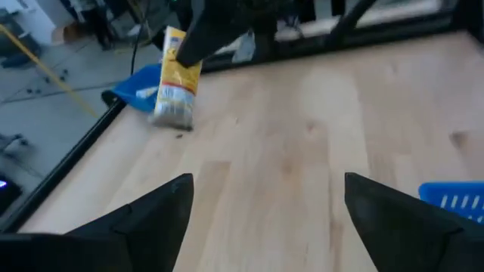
left or right the blue slatted plastic basket at (457, 196) = right
EE vertical move in image to aim at the blue slatted plastic basket at (457, 196) = down
